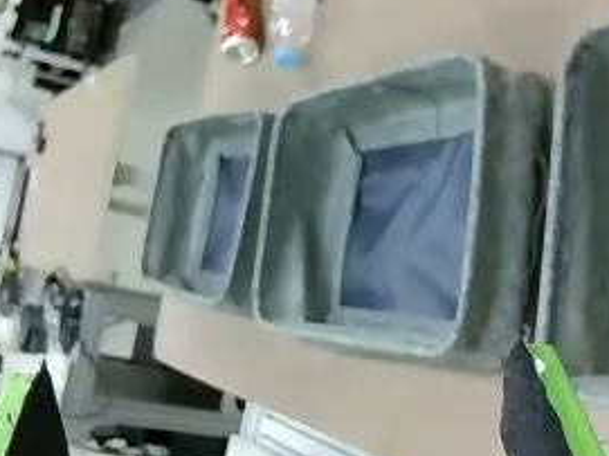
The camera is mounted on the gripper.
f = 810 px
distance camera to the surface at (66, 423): 192.9 centimetres
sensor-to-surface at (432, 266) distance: 69.0 centimetres
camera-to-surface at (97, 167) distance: 206.0 centimetres
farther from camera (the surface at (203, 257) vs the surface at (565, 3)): the surface at (203, 257)
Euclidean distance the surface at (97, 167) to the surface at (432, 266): 152.1 centimetres
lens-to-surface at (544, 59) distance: 62.7 centimetres
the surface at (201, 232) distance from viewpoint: 111.4 centimetres
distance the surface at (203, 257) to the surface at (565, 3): 63.2 centimetres
